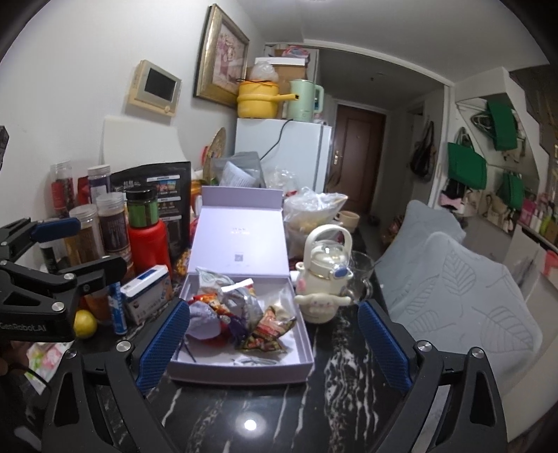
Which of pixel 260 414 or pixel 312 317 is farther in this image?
pixel 312 317

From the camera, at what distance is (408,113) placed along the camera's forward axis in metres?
2.495

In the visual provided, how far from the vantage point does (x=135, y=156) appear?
0.527 meters

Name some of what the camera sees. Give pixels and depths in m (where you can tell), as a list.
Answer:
- sachet (203, 323): 0.283 m
- white cartoon-dog water bottle (326, 265)
- glass cup (361, 275)

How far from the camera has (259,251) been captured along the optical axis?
49.5 centimetres

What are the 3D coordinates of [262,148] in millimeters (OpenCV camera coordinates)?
(-87, -416, 1097)

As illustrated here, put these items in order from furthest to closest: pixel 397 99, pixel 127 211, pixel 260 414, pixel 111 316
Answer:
pixel 397 99 → pixel 127 211 → pixel 111 316 → pixel 260 414

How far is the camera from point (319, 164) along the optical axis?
1092mm

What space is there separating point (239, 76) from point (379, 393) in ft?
4.713

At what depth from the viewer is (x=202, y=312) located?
28.8 cm

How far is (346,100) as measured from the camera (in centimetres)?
327.2

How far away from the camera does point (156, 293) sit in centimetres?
37.2

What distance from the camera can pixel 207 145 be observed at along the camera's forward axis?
985 mm

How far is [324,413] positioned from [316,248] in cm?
28.1

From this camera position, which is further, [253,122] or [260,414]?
[253,122]

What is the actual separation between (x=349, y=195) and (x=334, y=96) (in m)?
1.847

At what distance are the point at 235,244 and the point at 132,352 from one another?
17.31 inches

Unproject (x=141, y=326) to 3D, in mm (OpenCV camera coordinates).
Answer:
(-268, 192, 329)
